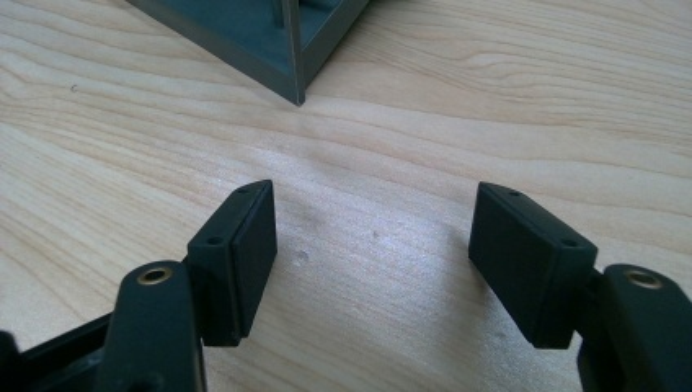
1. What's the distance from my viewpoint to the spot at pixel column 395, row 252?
10.7 centimeters.
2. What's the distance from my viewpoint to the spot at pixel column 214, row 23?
13.5 centimeters.
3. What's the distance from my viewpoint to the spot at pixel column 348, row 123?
13.1 centimeters.
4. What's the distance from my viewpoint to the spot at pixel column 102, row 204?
11.4 centimeters.
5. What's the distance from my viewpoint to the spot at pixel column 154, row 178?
11.9 centimeters.
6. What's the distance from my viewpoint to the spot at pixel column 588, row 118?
13.3 centimeters.
